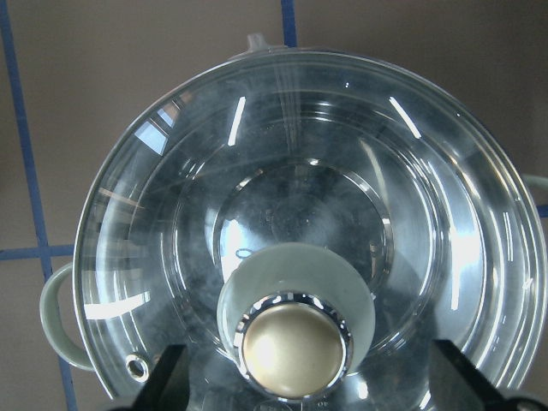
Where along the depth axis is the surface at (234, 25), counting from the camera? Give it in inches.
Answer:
12.7 inches
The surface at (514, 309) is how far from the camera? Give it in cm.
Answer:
20.3 centimeters
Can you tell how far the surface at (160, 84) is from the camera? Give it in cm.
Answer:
33.3 centimeters
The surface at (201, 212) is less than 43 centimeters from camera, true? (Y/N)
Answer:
Y
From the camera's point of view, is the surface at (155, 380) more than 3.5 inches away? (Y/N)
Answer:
Y
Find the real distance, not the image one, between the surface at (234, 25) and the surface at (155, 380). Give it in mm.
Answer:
283 millimeters
